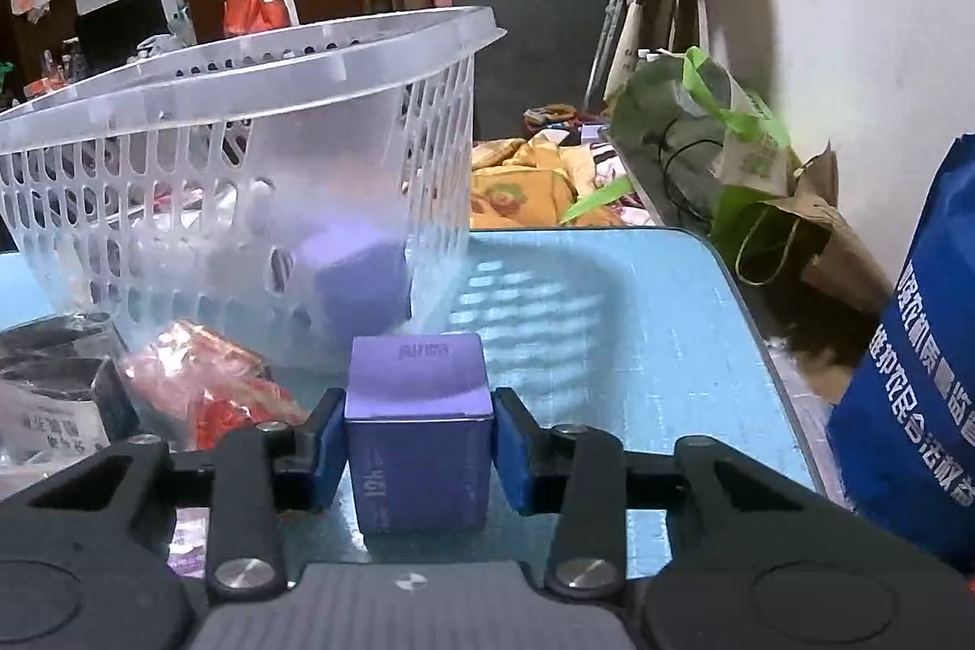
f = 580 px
Would the purple box at (420, 399) make it through a 0.02 meters-wide passage? True or false?
Answer:
False.
I want to know how far the basket at (272, 189) is from the camera.
Answer:
0.193 meters.
Quick one: depth of the purple box at (420, 399)?
Answer:
0.122 meters.
